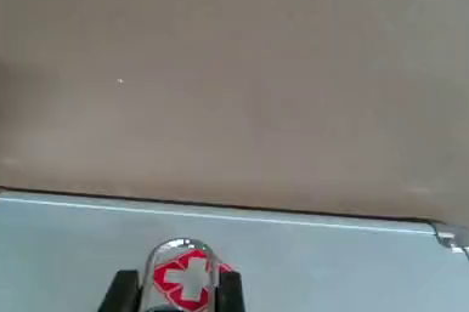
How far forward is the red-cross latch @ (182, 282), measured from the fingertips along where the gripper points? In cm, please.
0.7cm
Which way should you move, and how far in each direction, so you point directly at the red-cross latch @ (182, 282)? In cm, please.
Right: 0.0cm / up: 0.2cm
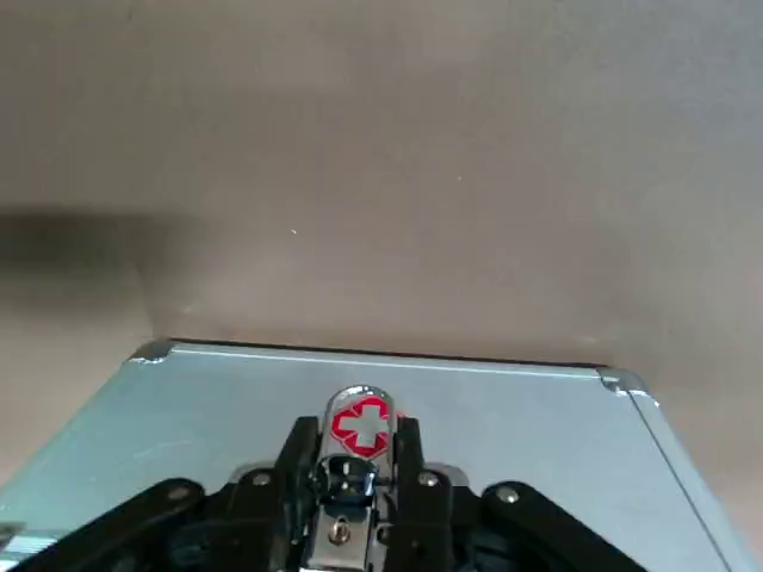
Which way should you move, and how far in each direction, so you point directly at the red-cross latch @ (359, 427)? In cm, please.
Right: 0.0cm / up: 0.6cm
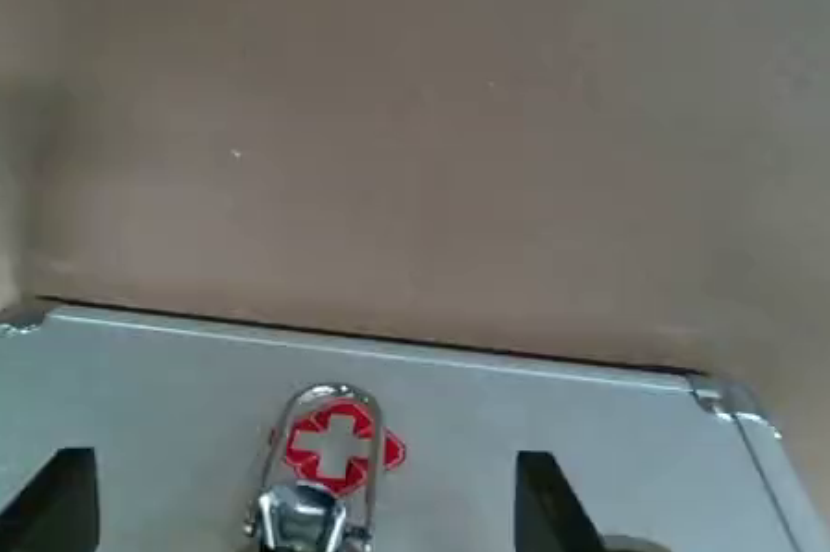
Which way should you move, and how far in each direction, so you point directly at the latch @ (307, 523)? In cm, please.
Left: 0.0cm / down: 1.2cm
